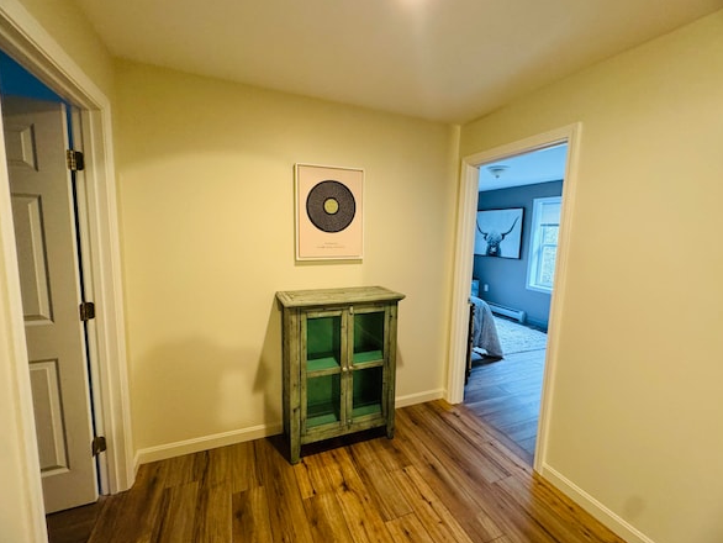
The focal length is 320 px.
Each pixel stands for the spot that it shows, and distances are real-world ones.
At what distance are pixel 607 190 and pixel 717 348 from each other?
31.0 inches

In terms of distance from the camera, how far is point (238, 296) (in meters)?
2.03

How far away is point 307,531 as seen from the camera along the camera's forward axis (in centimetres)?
152

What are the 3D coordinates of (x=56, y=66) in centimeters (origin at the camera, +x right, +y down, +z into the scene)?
(-103, -70, 108)

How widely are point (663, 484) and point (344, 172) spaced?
2288 mm

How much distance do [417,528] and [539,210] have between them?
500 cm

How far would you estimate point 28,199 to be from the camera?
4.57 ft

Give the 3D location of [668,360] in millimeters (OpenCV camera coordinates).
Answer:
(1322, 385, 1369)

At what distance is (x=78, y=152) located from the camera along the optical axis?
146 centimetres

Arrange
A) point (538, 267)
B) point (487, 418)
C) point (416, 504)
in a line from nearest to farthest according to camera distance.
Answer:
1. point (416, 504)
2. point (487, 418)
3. point (538, 267)

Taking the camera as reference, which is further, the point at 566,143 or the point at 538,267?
the point at 538,267

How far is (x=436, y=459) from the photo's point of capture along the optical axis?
2.03 meters

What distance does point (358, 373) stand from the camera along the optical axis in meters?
2.23

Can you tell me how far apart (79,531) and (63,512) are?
0.19 m

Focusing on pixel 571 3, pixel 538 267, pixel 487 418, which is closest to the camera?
pixel 571 3

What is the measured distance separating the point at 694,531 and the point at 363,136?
8.46ft

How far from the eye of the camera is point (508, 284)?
5.71m

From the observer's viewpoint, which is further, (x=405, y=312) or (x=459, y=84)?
(x=405, y=312)

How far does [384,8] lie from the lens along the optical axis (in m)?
1.25

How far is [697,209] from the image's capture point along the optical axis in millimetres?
1263

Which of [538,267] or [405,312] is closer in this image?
[405,312]

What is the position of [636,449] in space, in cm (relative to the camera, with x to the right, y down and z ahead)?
(127, 83, 147)

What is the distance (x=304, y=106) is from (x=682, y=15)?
181 cm
